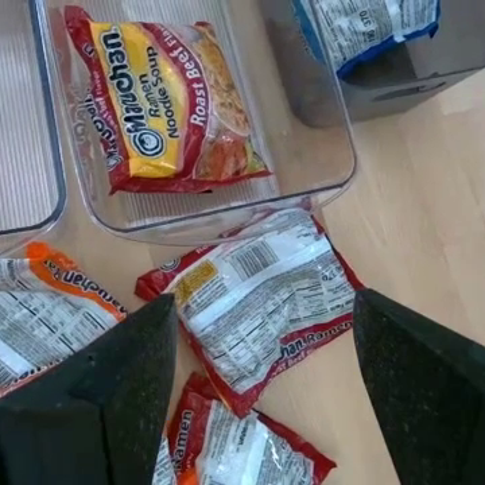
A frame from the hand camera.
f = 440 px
[request] Advance the TCP 0.4 meters along its approach direction: would it remain short of the red-and-silver packet?
[reply] no
